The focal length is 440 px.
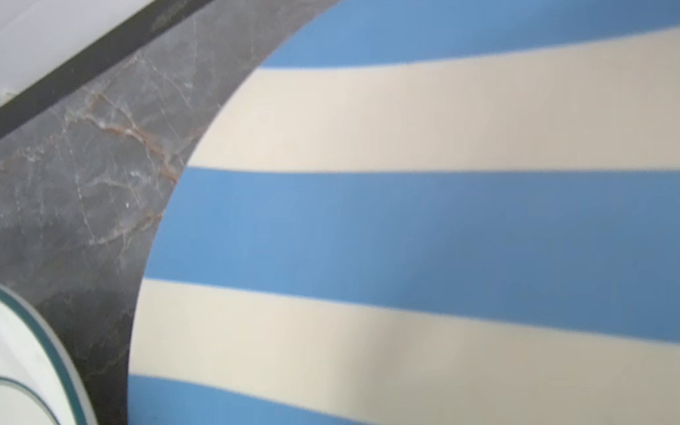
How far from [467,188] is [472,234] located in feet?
0.039

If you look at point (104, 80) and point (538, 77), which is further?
point (104, 80)

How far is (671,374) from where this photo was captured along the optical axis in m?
0.080

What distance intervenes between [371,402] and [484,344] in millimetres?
34

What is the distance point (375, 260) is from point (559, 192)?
52 millimetres

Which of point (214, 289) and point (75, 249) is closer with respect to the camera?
point (214, 289)

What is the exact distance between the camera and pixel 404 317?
4.50 inches

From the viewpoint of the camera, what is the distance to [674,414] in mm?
77

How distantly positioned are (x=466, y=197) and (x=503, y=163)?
1.2 centimetres

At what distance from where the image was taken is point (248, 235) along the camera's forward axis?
14.5 centimetres

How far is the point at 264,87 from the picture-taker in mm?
149

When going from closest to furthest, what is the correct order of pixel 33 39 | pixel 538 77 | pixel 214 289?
pixel 538 77
pixel 214 289
pixel 33 39

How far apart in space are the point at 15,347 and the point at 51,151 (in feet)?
0.280

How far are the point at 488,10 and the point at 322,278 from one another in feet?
0.274

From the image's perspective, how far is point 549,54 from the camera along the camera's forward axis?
0.110 m

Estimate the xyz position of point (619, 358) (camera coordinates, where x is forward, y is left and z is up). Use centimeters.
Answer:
(8.6, -6.1, -3.0)

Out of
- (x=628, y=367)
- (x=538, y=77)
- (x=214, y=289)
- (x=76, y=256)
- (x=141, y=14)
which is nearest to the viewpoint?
(x=628, y=367)

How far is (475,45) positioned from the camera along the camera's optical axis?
122mm

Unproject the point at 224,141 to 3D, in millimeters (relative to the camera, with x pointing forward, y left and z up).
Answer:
(153, 35, 20)

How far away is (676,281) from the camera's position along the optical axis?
3.38 inches

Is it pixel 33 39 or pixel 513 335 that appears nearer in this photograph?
pixel 513 335

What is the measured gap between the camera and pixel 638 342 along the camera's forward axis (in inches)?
3.37

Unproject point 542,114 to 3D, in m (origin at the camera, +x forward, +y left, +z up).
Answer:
(0.104, -0.049, 0.022)
